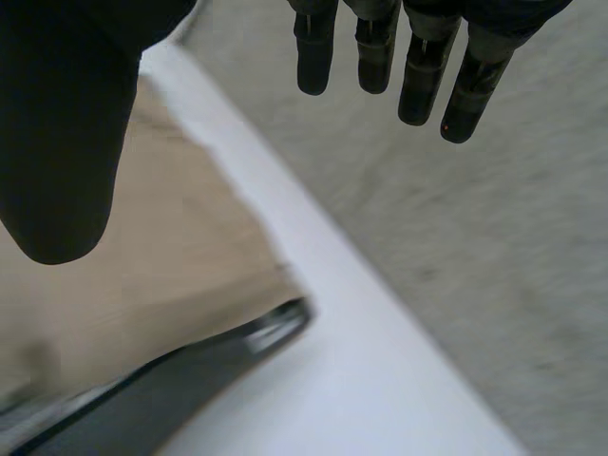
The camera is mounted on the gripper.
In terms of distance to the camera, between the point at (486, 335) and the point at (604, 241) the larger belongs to the point at (486, 335).
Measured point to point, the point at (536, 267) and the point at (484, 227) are 8.8 cm apart.
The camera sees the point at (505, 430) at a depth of 55.1 cm.
